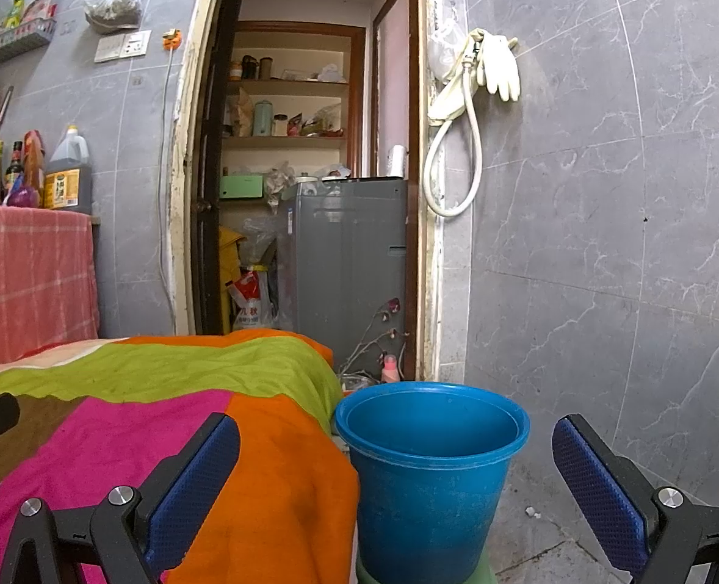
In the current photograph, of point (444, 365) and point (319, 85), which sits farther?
point (319, 85)

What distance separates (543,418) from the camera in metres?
0.767

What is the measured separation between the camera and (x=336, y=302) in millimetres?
1400

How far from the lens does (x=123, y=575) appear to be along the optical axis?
4.3 centimetres

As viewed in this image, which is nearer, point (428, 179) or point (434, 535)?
point (434, 535)

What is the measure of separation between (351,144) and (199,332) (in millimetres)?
1572

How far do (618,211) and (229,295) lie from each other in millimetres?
1712

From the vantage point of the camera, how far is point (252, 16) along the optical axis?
1840 mm

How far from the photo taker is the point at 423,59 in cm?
100.8

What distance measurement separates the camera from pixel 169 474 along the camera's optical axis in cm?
7.8

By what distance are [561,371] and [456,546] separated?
47.6 centimetres

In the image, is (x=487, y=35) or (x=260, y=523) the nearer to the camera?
(x=260, y=523)

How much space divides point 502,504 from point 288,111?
2304 mm

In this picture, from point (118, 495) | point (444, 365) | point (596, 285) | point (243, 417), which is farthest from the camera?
point (444, 365)

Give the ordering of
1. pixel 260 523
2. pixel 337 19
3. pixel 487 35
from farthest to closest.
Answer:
pixel 337 19 > pixel 487 35 > pixel 260 523

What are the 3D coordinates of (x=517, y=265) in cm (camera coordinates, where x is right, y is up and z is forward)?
(38.9, 6.7, 86.8)

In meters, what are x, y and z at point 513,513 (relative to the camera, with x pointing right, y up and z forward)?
(0.362, -0.536, 0.737)

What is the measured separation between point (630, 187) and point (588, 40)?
1.115 ft

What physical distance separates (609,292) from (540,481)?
0.499 m

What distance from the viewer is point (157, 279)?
0.880m

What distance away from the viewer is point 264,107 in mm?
2051

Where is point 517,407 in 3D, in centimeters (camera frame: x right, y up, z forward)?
(22.8, -16.8, 49.2)

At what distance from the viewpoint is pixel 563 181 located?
27.24 inches
